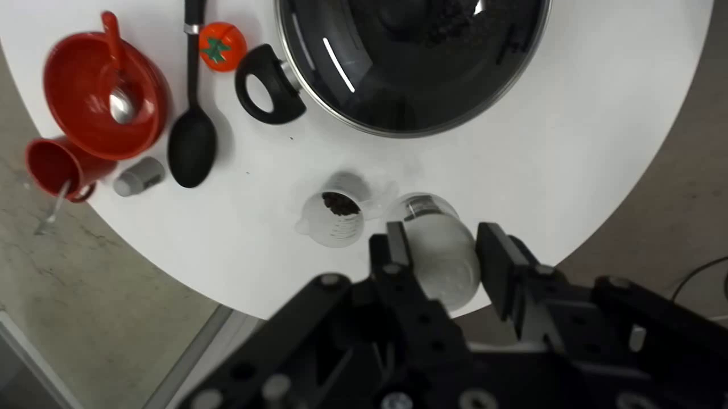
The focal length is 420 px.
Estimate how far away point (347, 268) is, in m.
0.66
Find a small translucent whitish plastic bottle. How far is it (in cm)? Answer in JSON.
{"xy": [441, 239], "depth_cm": 15.8}
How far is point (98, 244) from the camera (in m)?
1.93
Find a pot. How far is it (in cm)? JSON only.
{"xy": [405, 64], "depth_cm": 51.7}
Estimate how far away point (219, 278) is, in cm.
72.2
